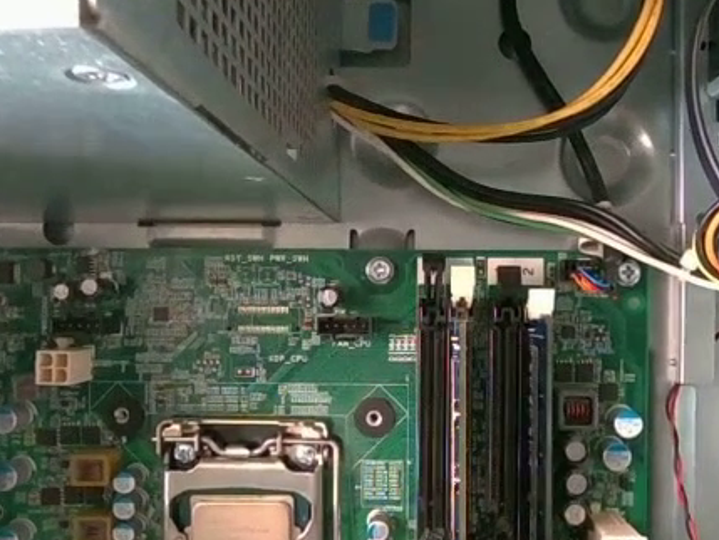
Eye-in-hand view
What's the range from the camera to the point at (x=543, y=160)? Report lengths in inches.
7.9 in
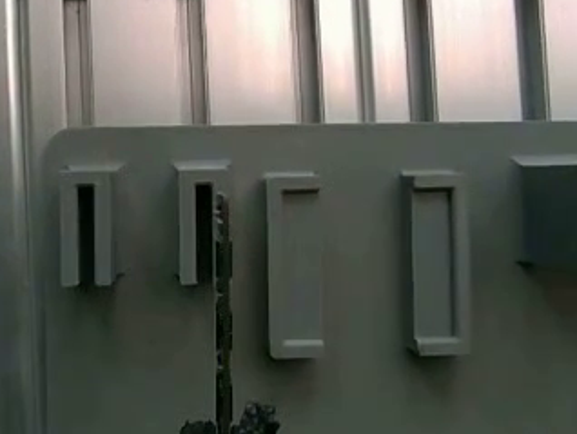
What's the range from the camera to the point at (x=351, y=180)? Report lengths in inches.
9.7 in
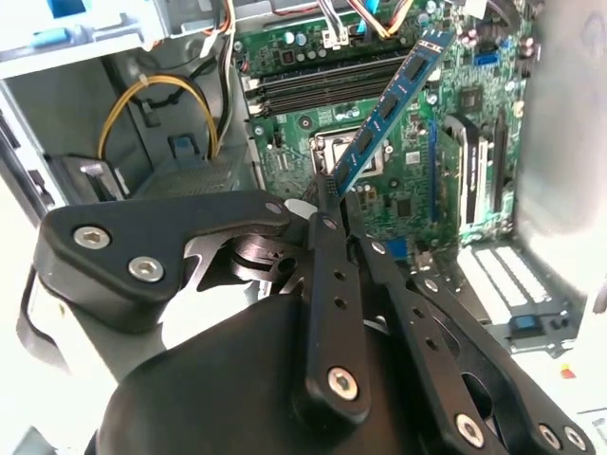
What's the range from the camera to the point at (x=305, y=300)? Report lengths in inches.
3.4 in
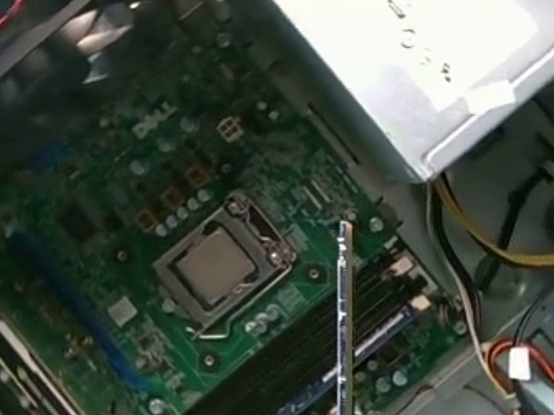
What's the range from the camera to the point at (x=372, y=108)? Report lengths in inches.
8.5 in
